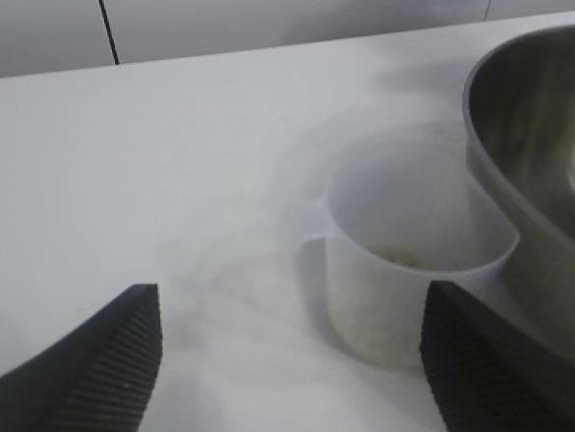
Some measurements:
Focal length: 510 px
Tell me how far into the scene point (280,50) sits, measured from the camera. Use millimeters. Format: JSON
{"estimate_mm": 430}

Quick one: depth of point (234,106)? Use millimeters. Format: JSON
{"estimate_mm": 368}

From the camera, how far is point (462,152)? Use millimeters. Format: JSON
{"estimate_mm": 334}

